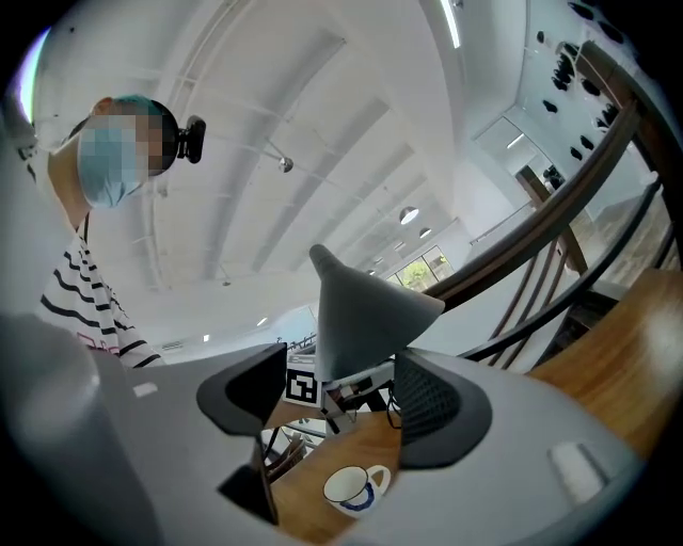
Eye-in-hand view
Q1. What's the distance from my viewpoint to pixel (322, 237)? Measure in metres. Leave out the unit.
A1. 5.399

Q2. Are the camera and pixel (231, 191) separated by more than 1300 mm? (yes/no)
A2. yes

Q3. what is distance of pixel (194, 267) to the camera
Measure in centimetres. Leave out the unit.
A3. 349.6

